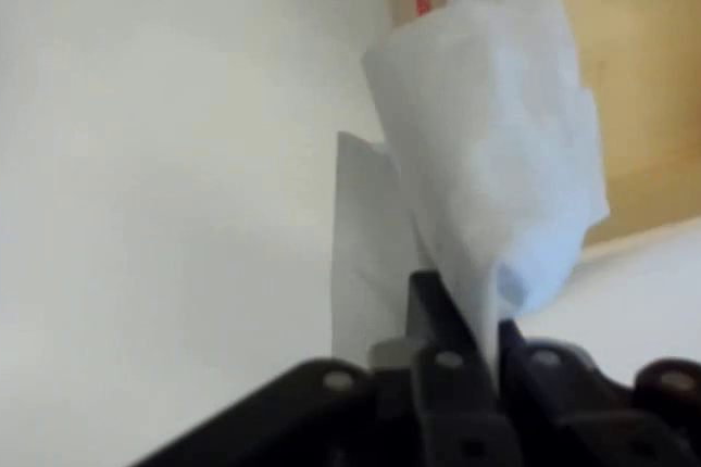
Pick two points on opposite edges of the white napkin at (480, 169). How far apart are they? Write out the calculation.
True size ≈ 3.8 cm
Edges: (401, 194), (599, 133)
Size in the image = sqrt((599 - 401)^2 + (194 - 133)^2) = 207 px
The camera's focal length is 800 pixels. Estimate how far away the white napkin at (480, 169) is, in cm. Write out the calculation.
Depth = focal length * true size / size in the image = 800 * 3.8 / 207 = 14.7 cm
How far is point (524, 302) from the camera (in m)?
0.143
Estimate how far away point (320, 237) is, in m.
0.286
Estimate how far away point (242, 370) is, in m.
0.294
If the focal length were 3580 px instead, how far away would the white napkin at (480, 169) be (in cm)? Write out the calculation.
Depth = focal length * true size / size in the image = 3580 * 3.8 / 207 = 65.7 cm
